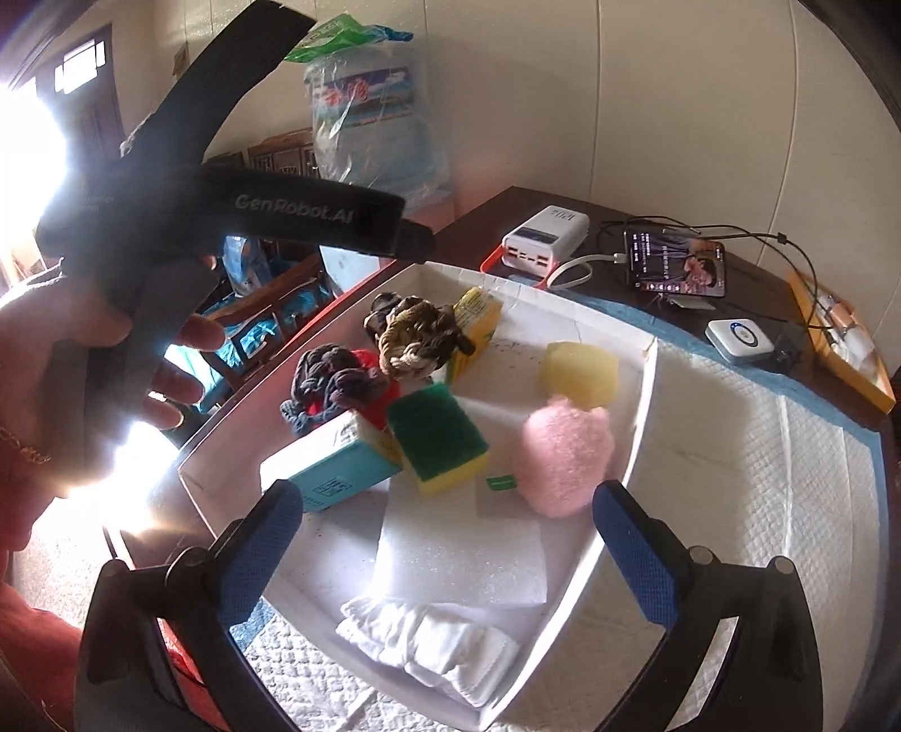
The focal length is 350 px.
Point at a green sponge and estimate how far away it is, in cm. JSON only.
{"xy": [437, 431], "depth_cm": 19.5}
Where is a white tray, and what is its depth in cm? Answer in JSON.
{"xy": [639, 428], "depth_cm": 19.7}
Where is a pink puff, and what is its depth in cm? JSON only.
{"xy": [566, 459], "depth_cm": 18.3}
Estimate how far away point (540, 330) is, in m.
0.317
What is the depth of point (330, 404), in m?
0.191
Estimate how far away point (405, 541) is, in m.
0.190
